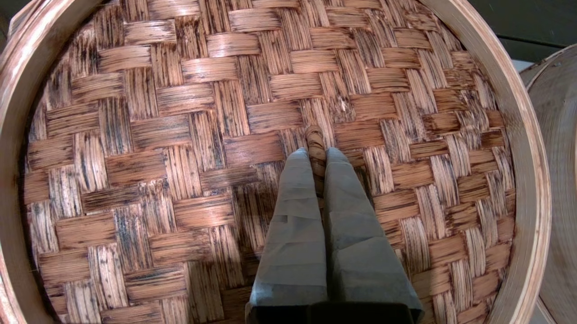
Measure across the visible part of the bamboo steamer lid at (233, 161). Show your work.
Real span: about 25.6 cm
Opposite edges: (23, 161), (538, 161)
Apparent span = 538 - 23 = 515 px
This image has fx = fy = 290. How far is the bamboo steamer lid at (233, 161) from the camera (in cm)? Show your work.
Distance = focal length * real span / apparent span = 290 * 25.6 / 515 = 14.4 cm
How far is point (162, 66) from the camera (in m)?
0.14
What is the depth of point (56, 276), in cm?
12.9
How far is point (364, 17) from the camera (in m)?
0.16
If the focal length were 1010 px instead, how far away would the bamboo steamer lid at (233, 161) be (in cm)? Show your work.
Distance = focal length * real span / apparent span = 1010 * 25.6 / 515 = 50.2 cm
